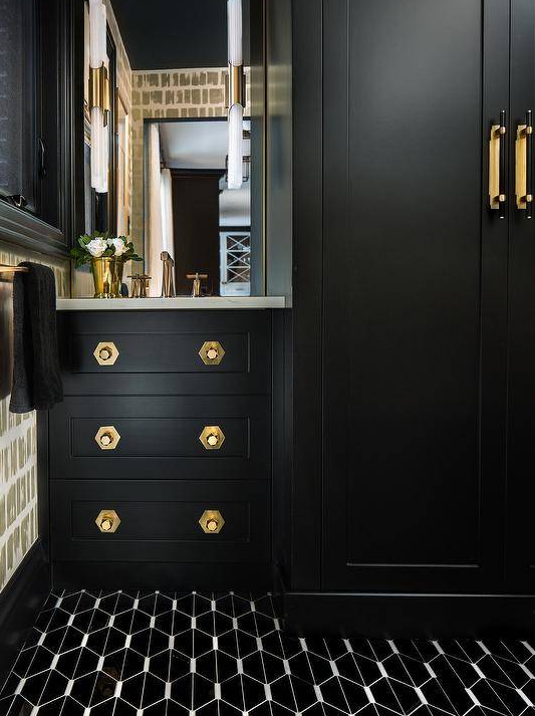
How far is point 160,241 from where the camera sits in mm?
2091

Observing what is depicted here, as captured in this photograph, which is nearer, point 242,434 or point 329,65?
point 329,65

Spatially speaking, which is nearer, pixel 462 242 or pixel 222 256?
pixel 462 242

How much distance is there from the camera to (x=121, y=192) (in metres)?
2.10

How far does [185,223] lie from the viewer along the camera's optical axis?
207 cm

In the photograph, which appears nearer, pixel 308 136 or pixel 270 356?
pixel 308 136

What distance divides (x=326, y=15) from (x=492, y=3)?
1.43 ft

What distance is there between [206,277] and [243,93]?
70cm

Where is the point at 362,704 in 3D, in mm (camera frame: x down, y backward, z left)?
(786, -1221, -216)

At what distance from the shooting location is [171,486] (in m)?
1.75

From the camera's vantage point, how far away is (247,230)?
2.08 metres

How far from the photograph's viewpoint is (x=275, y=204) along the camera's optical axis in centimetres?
179

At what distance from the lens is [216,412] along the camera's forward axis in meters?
1.75

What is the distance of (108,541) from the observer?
1747 mm

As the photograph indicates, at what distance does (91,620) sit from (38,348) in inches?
32.2

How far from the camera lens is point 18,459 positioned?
1.55 m

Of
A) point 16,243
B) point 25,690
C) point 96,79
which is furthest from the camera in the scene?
point 96,79

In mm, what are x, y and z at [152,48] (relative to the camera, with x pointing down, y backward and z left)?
(-1210, -2101, 452)

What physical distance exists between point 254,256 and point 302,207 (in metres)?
0.66

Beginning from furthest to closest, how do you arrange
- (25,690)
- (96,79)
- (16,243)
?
1. (96,79)
2. (16,243)
3. (25,690)

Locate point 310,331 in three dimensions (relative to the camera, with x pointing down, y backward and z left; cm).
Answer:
(-7, -147, -12)

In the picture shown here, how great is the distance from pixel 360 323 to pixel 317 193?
368mm

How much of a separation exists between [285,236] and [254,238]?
0.55m
